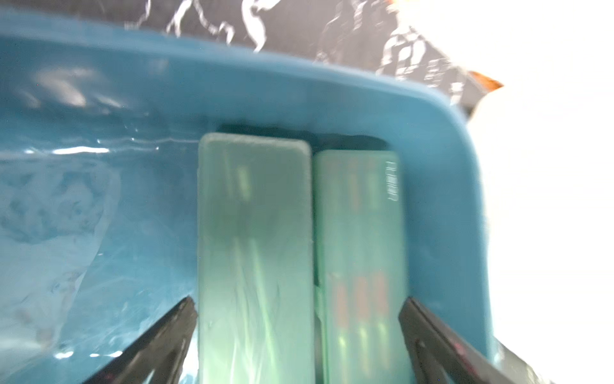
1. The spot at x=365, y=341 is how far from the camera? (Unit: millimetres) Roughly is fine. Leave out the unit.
148
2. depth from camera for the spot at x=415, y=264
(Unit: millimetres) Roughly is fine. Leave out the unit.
156
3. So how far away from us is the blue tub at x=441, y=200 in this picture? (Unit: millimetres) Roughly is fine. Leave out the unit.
137
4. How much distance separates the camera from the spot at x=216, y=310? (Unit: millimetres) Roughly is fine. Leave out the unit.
113
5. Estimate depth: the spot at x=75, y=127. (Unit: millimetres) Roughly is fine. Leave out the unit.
117
